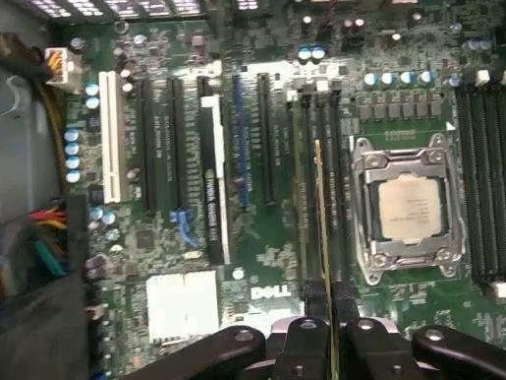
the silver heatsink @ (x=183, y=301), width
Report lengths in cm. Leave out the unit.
4
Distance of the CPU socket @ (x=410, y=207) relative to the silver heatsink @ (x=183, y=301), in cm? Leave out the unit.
17
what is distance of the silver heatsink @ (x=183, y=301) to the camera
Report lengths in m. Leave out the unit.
0.25
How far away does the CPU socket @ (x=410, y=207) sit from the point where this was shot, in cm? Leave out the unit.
27
